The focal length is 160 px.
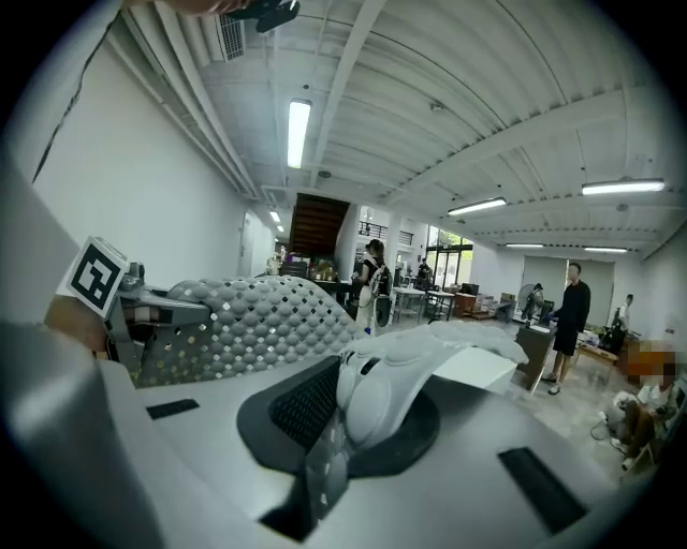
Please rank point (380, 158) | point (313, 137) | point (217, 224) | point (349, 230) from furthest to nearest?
point (349, 230) → point (217, 224) → point (380, 158) → point (313, 137)

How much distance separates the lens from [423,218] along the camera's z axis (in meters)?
3.827

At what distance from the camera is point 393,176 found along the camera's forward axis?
250.7 centimetres

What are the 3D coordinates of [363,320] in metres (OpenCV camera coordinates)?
(0.286, 0.677, 2.428)

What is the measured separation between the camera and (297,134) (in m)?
1.306

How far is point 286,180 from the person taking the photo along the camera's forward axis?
2769 mm

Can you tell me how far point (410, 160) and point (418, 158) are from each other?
0.119 meters

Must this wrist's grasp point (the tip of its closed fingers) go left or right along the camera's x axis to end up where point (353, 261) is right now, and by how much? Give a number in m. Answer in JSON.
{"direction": "right", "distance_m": 0.213}

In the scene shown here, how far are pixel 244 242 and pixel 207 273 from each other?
6.100 ft

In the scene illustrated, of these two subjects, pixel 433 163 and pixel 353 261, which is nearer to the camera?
pixel 433 163

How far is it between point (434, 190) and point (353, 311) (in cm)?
302.6

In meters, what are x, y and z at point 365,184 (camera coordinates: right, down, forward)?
(0.415, -1.817, 2.976)

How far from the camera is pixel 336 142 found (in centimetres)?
180.4

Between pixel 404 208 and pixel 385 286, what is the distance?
93.88 inches

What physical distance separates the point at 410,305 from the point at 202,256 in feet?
15.158

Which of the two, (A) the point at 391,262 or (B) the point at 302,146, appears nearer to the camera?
(B) the point at 302,146

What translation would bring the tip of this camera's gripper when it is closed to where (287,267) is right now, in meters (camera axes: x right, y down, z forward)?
(-1.170, -0.226, 3.110)

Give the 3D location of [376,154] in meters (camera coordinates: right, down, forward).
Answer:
(0.451, -1.733, 1.985)

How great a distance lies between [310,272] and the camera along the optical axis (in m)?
3.389

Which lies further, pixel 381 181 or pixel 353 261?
pixel 353 261

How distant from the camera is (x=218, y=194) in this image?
2.223 meters

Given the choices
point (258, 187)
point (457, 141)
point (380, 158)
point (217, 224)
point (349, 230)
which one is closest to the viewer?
point (457, 141)

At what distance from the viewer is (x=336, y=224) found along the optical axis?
4292mm

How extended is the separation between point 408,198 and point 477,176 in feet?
5.125

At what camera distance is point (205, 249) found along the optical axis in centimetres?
217.5

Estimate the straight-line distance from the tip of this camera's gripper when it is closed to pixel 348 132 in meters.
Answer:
2.342
